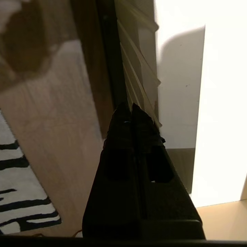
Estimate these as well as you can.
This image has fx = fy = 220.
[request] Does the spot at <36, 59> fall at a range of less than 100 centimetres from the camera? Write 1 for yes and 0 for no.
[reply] 1
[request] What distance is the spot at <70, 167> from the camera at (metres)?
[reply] ~0.681 metres
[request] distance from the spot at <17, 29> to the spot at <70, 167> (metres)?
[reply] ~0.411 metres
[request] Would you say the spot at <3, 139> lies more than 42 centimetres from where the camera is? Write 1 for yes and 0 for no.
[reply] 1
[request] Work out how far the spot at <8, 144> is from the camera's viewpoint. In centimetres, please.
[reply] ~58.8 centimetres
